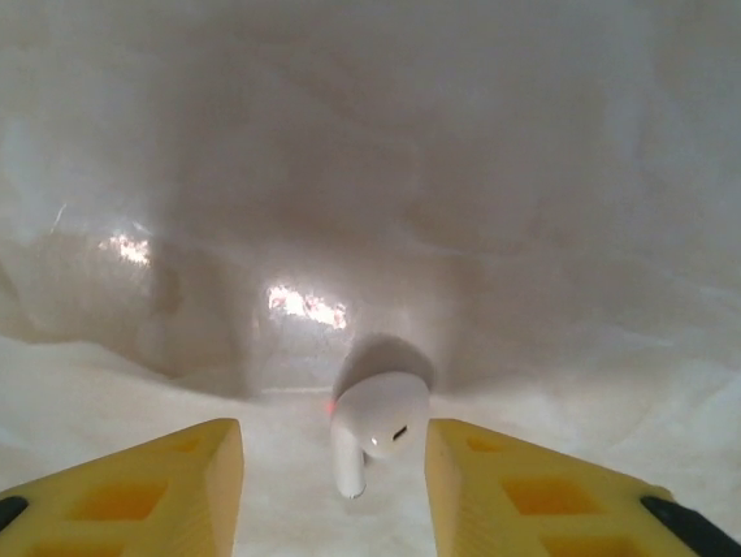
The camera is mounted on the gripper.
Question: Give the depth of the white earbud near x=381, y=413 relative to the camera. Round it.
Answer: 9 centimeters

